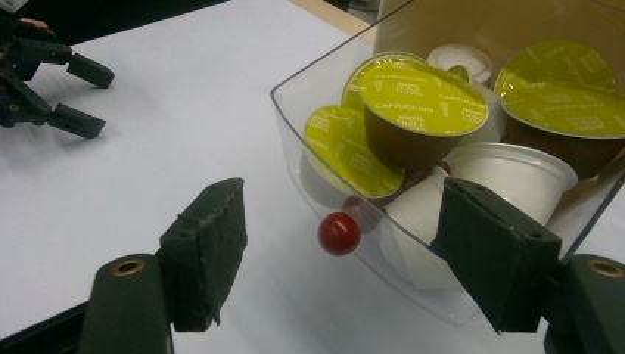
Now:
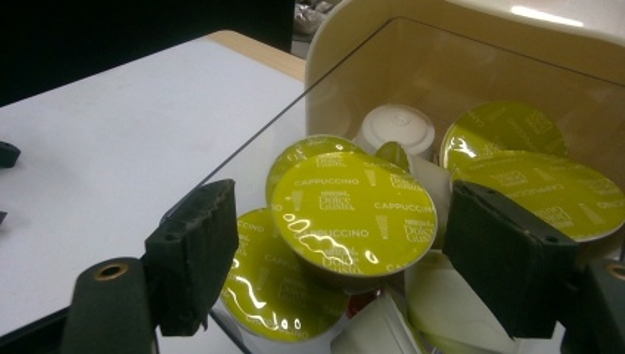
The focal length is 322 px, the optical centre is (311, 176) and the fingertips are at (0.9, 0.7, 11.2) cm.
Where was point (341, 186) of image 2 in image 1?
[413, 82]
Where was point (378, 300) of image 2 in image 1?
[428, 177]
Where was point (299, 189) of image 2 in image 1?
[380, 79]
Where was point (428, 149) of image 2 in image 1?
[485, 81]
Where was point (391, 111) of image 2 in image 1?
[455, 47]
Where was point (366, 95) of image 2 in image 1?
[433, 36]
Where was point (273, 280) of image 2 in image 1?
[347, 153]
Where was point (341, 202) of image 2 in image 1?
[413, 90]
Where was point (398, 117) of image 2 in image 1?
[462, 52]
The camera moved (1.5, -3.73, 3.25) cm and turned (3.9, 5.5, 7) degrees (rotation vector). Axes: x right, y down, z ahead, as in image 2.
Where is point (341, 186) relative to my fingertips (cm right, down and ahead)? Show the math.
Same point in image 1: (413, 82)
Lens distortion: small
Corrected for the turn = (413, 82) rotated by (-3.9, -5.5, -7) degrees = (368, 98)
Shift in y = 98 - 186 = -88 px
Pixels from centre = 98 - 176 = -78 px
Depth = (focal length * move down - pixels from centre * move ahead) / shift = (322 * (-3.73) - (-78) * 3.25) / (-88) = (-1201.06 - (-253.5)) / (-88) = -947.56 / (-88) = 10.8 cm
Right of the camera = (x - centre x) * depth / focal length = (341 - 311) * 10.8 / 322 = 1.0 cm
Down from the camera = (y - centre y) * depth / focal length = (186 - 176) * 10.8 / 322 = 0.3 cm
Offset = (right, down, depth) - fingertips = (1.0, 0.3, 10.8) - (0.9, 0.7, 11.2) = (0.1, -0.4, -0.4) cm
Between the fingers? yes
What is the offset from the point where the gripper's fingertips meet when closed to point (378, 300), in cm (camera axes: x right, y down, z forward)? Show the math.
Same point in image 1: (428, 177)
Lens distortion: small
Corrected for the turn = (428, 177) rotated by (-3.9, -5.5, -7) degrees = (395, 187)
Shift in y = 187 - 300 = -113 px
Pixels from centre = 187 - 176 = 11 px
Depth = (focal length * move down - pixels from centre * move ahead) / shift = (322 * (-3.73) - 11 * 3.25) / (-113) = (-1201.06 - 35.75) / (-113) = -1236.81 / (-113) = 10.9 cm
Right of the camera = (x - centre x) * depth / focal length = (378 - 311) * 10.9 / 322 = 2.3 cm
Down from the camera = (y - centre y) * depth / focal length = (300 - 176) * 10.9 / 322 = 4.2 cm
Offset = (right, down, depth) - fingertips = (2.3, 4.2, 10.9) - (0.9, 0.7, 11.2) = (1.4, 3.5, -0.3) cm
Between the fingers? no
